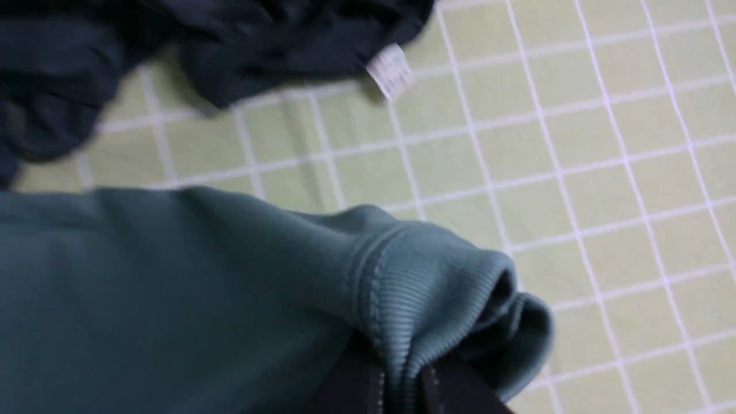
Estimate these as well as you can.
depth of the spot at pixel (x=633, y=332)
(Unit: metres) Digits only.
0.319

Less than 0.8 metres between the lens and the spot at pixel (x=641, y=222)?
Yes.

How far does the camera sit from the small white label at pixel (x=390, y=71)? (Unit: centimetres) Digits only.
31.1

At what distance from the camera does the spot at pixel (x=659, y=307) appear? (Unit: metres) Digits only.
0.322

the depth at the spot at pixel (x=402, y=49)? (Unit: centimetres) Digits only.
31.9

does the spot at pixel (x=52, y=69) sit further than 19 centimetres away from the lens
Yes.

